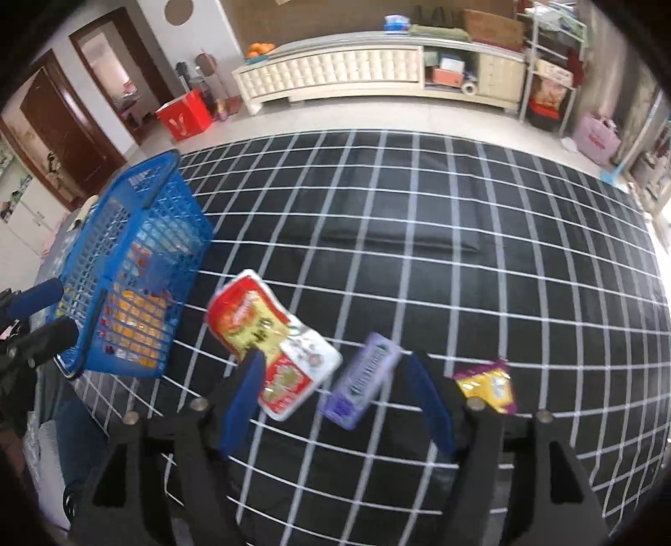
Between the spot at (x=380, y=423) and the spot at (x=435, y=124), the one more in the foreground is the spot at (x=380, y=423).
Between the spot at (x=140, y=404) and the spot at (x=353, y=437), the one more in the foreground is the spot at (x=353, y=437).
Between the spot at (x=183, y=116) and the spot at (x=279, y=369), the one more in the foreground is the spot at (x=279, y=369).
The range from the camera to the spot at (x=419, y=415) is 184 mm.
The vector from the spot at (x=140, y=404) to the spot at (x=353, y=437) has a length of 269 mm.
